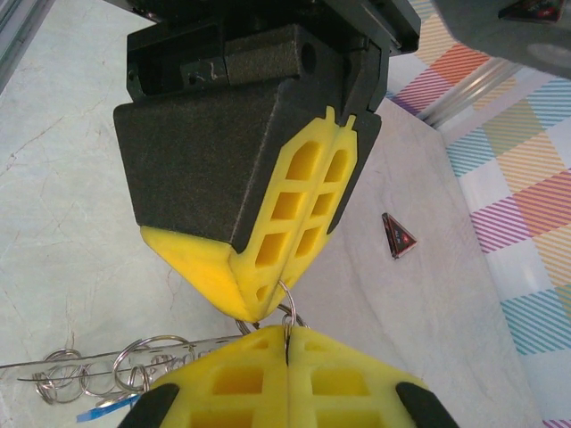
### Who's closer to the camera, the surface at (316, 112) or the surface at (20, 185)?
the surface at (316, 112)

### Would you say the surface at (318, 181) or the surface at (444, 180) is farther from the camera?
the surface at (444, 180)

### Am I right that the surface at (360, 91) is closer to the camera than the surface at (28, 158), or not? Answer yes or no.
yes

### Find the depth of the surface at (276, 75).
0.071 m

### I need the actual distance from the surface at (360, 91) to the surface at (318, 181), not the on-screen one.
0.025 m

